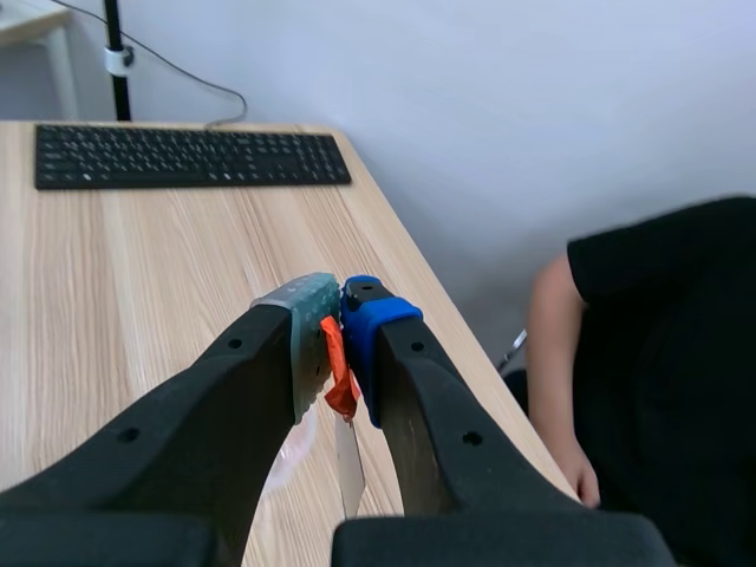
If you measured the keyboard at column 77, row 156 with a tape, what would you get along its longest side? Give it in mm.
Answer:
406 mm
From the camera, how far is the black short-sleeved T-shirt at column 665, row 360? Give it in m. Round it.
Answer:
0.59 m
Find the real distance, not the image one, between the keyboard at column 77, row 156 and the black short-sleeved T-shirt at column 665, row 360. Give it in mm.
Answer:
795 mm
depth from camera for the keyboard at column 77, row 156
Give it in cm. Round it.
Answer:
58 cm
